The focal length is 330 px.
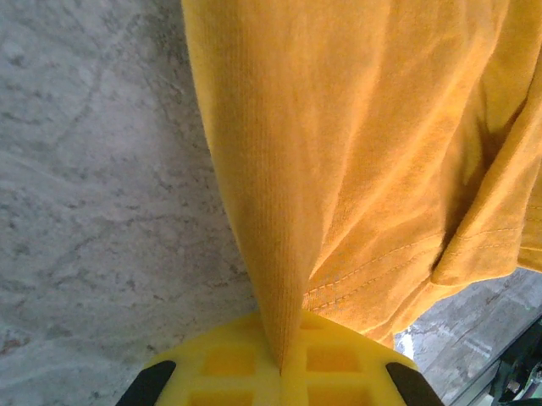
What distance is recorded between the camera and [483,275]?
0.146 m

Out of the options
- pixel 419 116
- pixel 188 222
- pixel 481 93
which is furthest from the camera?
pixel 481 93

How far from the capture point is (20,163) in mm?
51

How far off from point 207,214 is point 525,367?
375 millimetres

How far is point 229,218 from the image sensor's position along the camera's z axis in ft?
0.232

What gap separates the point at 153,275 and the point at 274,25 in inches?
2.18

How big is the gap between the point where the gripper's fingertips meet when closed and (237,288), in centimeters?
1.9

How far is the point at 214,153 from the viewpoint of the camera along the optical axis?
0.065 meters

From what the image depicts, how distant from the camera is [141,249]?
67 millimetres

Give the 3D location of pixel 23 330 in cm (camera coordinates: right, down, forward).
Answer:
(-4.5, 2.3, 5.9)

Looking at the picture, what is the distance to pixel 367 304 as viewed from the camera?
11.2cm

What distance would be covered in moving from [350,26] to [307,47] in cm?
1.3

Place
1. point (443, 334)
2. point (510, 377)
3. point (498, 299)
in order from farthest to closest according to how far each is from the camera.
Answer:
point (510, 377) → point (498, 299) → point (443, 334)

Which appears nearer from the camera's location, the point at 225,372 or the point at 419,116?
the point at 225,372

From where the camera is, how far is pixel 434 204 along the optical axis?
120mm

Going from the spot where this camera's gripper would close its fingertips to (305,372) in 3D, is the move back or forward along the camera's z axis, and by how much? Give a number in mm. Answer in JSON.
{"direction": "back", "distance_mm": 33}

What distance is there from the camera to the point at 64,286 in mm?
60

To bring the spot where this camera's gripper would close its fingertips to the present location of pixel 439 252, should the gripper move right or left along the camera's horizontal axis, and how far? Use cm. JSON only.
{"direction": "right", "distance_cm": 6.4}

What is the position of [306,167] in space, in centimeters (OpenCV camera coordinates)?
(0.7, -0.8, 7.6)

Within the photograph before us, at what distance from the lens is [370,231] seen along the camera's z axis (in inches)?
4.12

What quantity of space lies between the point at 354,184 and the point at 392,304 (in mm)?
57

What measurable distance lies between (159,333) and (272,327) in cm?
2.6

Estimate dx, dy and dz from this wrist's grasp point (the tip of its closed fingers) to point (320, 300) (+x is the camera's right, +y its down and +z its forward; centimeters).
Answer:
(1.2, -0.6, 0.6)

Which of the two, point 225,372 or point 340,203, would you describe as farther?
point 340,203

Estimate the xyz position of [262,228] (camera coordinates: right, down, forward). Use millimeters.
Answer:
(-3, 5, 67)

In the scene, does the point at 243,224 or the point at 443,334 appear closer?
the point at 243,224

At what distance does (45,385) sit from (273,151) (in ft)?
0.208
